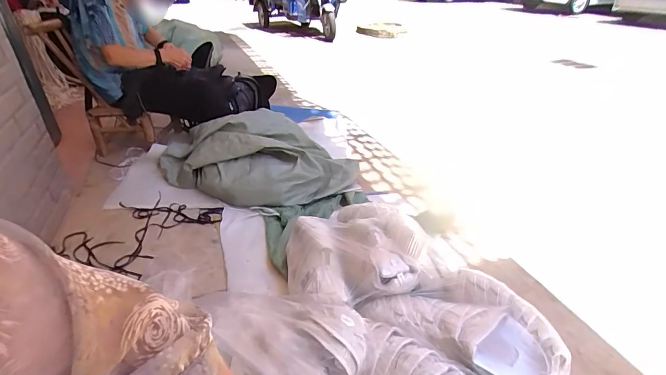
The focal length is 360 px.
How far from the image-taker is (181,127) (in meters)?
2.115

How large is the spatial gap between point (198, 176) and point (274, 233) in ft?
1.459

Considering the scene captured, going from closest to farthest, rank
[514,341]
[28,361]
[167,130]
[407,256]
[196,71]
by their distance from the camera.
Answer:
[28,361], [514,341], [407,256], [196,71], [167,130]

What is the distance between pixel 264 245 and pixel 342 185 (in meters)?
0.442

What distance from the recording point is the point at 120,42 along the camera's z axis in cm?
153.8

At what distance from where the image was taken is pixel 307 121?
2165 millimetres

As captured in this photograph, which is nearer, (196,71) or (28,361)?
(28,361)

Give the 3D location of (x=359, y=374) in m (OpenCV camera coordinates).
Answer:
(0.054, 0.386, 0.751)

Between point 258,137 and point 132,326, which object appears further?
point 258,137

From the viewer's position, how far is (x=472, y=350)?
2.462 ft

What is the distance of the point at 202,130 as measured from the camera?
1613mm

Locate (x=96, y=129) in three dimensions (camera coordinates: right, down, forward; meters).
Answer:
(-1.106, -0.271, 1.698)

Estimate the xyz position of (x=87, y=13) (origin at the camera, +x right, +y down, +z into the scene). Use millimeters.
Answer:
(-981, -694, 1451)

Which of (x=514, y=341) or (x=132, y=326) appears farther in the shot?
(x=514, y=341)

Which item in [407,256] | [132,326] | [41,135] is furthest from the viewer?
[41,135]

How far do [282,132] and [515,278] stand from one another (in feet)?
3.630

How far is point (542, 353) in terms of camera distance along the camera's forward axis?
76.9 cm

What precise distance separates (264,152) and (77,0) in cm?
95.2

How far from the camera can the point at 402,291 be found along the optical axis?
3.007ft

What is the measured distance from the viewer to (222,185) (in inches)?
56.95

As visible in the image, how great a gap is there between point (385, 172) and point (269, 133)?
61.3cm

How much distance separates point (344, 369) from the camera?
697 millimetres

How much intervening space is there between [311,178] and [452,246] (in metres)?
0.597
